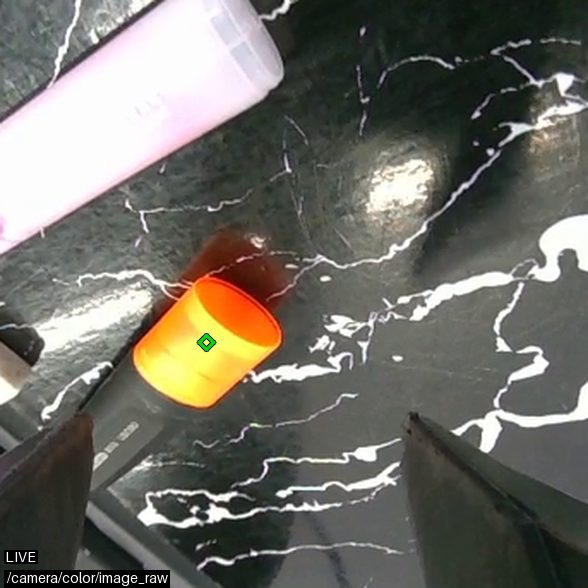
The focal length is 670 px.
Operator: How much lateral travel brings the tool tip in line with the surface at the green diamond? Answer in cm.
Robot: Left 0.9 cm
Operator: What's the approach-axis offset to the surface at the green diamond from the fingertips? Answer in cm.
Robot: 2.5 cm
